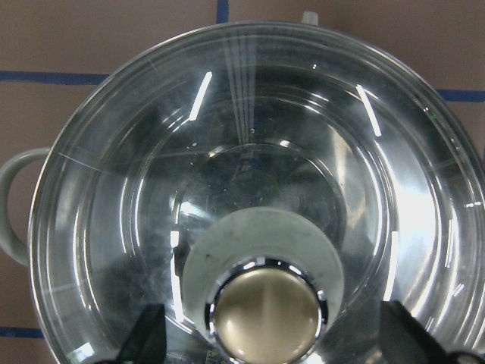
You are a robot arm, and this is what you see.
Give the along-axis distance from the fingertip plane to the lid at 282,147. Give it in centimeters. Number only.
11.1

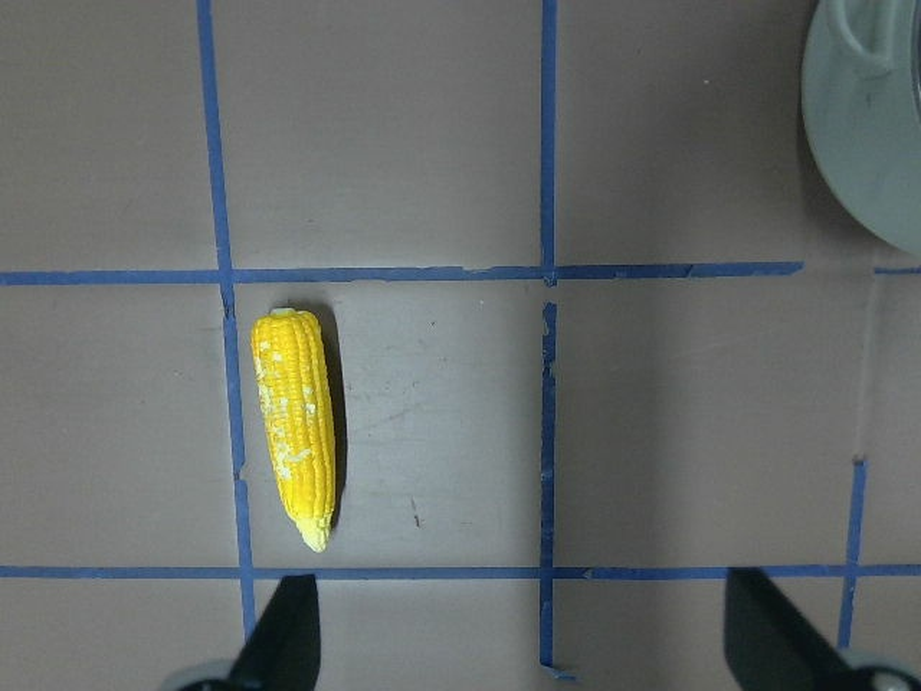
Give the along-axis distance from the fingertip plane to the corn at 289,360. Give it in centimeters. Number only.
29.9

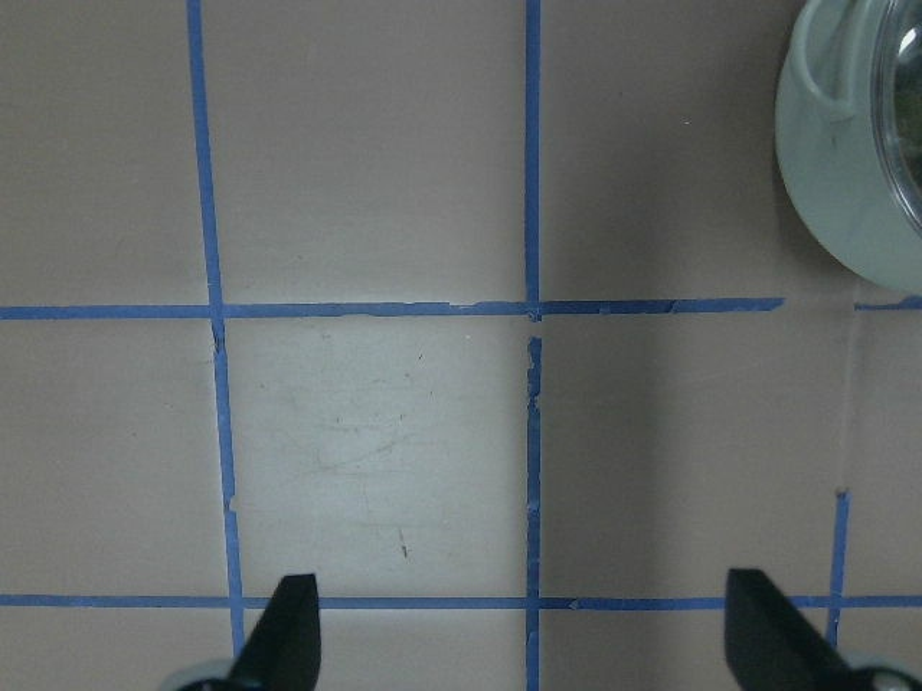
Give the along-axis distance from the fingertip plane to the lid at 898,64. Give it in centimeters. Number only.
21.7

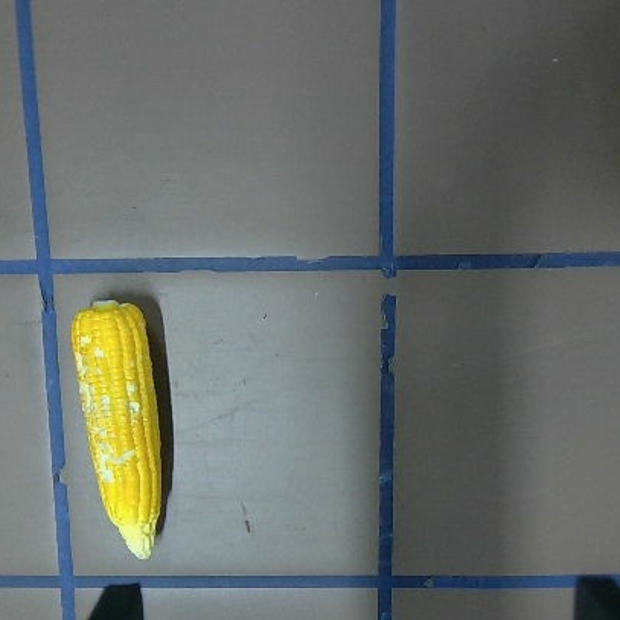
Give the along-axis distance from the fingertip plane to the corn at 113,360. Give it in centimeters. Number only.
29.8

